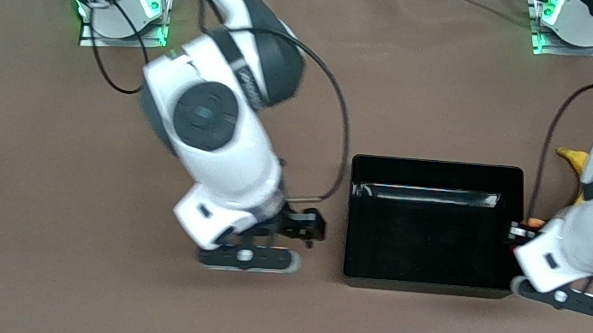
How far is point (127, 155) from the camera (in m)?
1.170
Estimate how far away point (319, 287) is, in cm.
107.9
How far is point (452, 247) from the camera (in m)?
1.103
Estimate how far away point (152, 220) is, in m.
1.122
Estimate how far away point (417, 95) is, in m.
1.217
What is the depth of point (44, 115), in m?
1.203
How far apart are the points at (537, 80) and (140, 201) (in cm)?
88.7
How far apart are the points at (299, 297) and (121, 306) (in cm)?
34.1
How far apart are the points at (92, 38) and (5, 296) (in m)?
0.602
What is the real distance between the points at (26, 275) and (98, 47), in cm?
53.2
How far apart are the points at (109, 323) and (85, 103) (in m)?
0.492
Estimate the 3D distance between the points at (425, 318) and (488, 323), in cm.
12.1
